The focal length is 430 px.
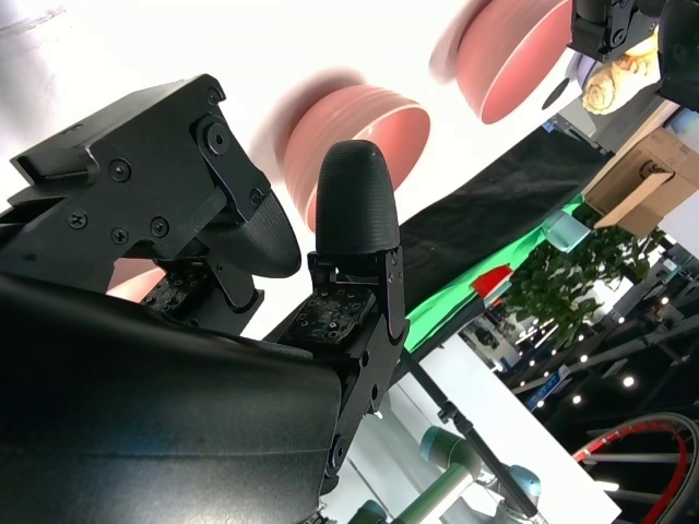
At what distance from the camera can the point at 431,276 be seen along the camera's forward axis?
91.0cm

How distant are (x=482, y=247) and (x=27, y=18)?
0.87 metres

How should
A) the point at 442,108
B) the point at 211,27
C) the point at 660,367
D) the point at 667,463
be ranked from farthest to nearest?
the point at 660,367, the point at 667,463, the point at 442,108, the point at 211,27

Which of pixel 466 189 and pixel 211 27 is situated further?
pixel 466 189

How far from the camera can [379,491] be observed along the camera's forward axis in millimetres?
1674

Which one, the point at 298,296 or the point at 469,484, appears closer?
the point at 298,296

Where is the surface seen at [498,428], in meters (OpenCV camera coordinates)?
(0.654, 0.733, 1.917)

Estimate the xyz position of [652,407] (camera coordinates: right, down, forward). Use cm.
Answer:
(332.9, 158.6, 471.9)

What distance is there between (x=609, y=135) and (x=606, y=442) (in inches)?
169.82

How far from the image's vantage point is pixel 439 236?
90.5cm

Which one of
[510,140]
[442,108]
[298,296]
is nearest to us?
[442,108]

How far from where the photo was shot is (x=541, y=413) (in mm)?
5402

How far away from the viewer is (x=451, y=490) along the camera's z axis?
122.4 centimetres

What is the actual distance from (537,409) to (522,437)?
3.98 meters

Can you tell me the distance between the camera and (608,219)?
195.5 cm

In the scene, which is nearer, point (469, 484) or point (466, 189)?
point (466, 189)

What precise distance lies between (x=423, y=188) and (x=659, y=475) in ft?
16.09

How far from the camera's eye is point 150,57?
19.3cm

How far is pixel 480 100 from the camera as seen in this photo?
14.33 inches

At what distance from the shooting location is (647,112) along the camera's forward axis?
1.73m

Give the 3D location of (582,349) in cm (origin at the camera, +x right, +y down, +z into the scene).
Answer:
(275.6, 101.9, 511.9)

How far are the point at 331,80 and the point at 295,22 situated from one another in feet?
0.20

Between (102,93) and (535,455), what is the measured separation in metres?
2.14
